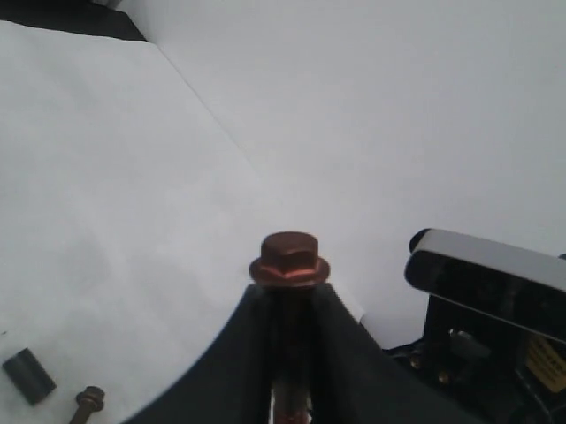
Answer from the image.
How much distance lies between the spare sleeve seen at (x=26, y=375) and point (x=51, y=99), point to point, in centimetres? About 29.8 cm.
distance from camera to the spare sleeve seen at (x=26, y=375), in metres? It's about 0.282 m away.
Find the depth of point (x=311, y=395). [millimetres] That's 104 mm.
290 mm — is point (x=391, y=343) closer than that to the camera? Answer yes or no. No.
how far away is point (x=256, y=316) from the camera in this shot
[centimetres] Close to 9.5 cm.
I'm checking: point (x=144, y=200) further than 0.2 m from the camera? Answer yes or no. Yes.
